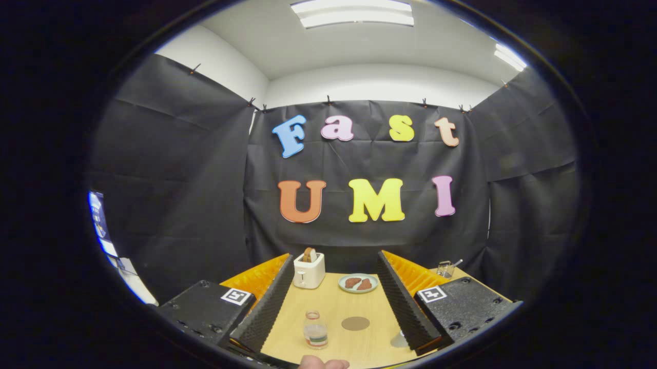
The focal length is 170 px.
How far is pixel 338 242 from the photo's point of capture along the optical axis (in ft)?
2.92

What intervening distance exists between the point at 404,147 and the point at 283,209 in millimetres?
868

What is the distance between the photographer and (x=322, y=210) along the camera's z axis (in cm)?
93.8

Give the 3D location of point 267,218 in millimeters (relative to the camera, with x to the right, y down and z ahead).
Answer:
(-395, 188, 943)

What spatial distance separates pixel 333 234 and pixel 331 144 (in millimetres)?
628

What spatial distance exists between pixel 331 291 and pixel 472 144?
1.39 m

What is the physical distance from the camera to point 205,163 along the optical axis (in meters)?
0.76

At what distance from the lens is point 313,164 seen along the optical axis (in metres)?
1.01

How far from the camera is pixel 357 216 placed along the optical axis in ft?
3.02

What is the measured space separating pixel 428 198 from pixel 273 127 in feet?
3.95

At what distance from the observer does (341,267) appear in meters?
0.86

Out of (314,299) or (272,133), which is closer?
(314,299)

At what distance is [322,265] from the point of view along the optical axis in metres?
0.73

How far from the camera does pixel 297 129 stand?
3.570 ft

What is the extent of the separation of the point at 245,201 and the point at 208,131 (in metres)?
0.58

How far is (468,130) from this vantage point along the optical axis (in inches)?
35.30

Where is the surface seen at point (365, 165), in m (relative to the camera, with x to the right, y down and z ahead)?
(0.188, -0.174, 0.978)

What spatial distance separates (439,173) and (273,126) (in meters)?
1.21

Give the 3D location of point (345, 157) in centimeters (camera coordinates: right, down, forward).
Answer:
(7.0, -23.8, 100.0)

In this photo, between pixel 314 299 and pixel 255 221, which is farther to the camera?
pixel 255 221

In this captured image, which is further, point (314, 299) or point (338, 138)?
point (338, 138)
